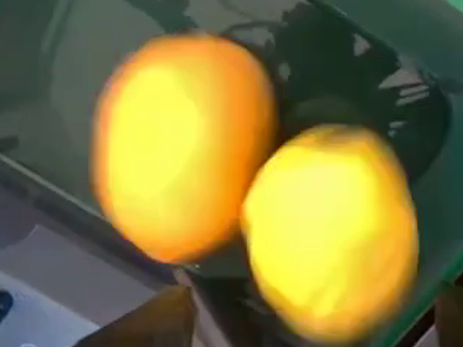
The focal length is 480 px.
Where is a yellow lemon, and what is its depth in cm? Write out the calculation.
Location: (329, 216)
Endpoints: (248, 255), (415, 213)
Apparent size = √((415 − 248)² + (255 − 213)²) = 172 px
Actual size ≈ 4.6 cm
Depth = focal length × actual size ÷ apparent size = 480 × 4.6 ÷ 172 = 12.8 cm
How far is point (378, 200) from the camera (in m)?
0.120
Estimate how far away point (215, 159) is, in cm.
13.1
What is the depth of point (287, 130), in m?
0.190
